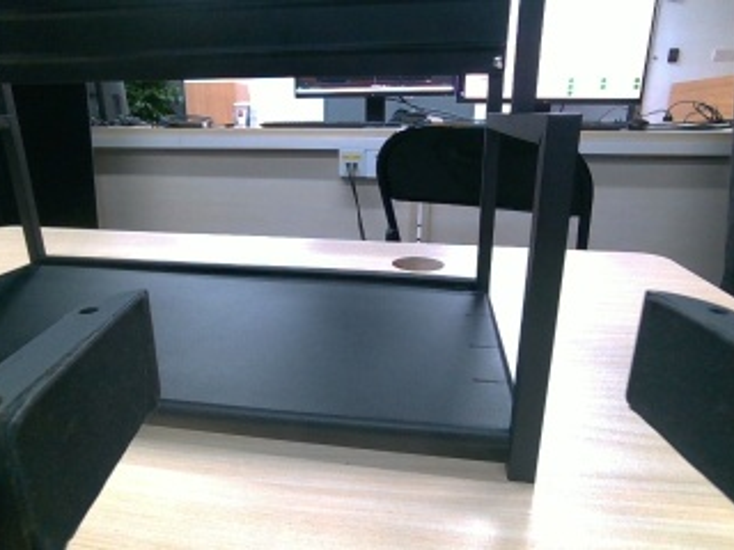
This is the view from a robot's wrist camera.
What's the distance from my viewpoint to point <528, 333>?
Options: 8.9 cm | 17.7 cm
17.7 cm
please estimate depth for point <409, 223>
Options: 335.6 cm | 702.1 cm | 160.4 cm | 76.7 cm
160.4 cm
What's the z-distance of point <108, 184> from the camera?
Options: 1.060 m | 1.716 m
1.716 m
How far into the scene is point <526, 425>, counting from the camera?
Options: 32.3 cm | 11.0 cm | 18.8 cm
18.8 cm
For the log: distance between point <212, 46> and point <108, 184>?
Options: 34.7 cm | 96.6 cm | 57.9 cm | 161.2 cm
161.2 cm
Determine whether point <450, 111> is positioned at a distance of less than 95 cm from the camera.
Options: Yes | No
No
